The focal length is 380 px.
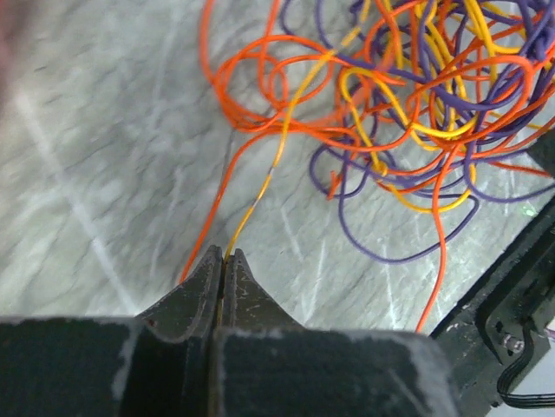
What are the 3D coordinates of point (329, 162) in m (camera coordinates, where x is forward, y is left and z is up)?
(0.173, -0.023, 0.021)

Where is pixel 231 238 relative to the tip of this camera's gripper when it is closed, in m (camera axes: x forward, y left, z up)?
(0.012, 0.000, 0.006)

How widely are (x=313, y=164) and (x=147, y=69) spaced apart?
3.15 inches

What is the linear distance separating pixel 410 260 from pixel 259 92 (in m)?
0.13

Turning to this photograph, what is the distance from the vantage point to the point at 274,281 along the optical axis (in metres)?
0.18

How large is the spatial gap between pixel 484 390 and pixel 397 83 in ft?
0.85

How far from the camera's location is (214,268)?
0.375 feet

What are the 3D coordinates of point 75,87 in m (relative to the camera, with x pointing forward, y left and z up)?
(0.116, 0.066, 0.039)

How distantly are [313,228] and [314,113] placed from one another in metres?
0.05

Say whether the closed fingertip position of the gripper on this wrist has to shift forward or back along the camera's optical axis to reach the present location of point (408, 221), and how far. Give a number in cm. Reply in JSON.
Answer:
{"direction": "forward", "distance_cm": 6.2}

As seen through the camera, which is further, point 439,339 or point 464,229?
point 439,339

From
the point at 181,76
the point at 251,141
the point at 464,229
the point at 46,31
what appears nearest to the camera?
the point at 46,31

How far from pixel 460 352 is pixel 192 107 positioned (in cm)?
24.9

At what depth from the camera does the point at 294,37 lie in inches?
5.75

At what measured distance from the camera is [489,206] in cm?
24.1

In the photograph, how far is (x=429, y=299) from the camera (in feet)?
0.78

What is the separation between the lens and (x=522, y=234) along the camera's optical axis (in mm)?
274

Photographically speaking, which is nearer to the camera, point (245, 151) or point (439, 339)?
point (245, 151)

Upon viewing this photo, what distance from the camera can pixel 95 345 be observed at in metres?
0.03

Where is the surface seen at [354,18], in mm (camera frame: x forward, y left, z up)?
(159, -31, 79)

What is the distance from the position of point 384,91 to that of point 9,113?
0.463 feet

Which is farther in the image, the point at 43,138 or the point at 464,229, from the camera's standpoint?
the point at 464,229

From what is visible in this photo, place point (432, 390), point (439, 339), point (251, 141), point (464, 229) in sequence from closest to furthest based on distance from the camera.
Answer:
1. point (432, 390)
2. point (251, 141)
3. point (464, 229)
4. point (439, 339)

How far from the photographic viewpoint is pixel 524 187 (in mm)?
253

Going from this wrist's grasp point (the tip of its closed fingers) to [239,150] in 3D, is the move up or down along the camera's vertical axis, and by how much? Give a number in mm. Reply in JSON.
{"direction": "up", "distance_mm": 42}

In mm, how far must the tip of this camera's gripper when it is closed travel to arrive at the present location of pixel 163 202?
33

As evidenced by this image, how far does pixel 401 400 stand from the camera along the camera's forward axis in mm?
31
